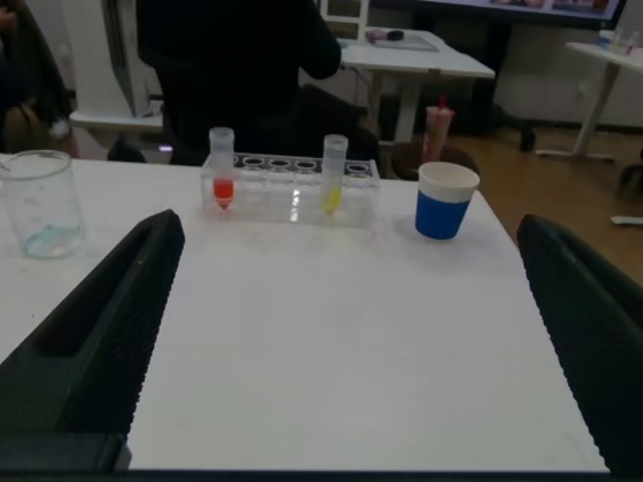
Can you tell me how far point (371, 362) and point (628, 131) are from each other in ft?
13.482

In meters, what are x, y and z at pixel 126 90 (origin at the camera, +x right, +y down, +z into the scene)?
(-0.953, -0.736, 2.116)

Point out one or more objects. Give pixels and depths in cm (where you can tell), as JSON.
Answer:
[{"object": "beaker", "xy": [38, 202]}, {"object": "orange-red tube", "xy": [221, 170], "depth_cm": 57.4}]

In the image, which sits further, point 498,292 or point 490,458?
point 498,292

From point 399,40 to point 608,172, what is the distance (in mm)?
1681

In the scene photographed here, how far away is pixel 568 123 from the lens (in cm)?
349.9

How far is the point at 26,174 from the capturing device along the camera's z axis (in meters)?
0.459

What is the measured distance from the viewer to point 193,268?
20.26 inches

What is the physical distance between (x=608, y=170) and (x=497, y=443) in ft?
9.995

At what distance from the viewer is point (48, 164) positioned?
0.498 meters

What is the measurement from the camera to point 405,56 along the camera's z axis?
1810mm

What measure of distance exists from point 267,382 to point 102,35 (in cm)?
212.4

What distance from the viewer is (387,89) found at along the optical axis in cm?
310.7

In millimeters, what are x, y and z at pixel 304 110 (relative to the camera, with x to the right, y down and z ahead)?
(-44, -341, 1140)

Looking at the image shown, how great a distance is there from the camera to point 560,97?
337.5 centimetres

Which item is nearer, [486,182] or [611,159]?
[486,182]

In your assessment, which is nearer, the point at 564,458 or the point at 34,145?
the point at 564,458

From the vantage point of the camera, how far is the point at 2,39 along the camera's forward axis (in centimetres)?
228.6
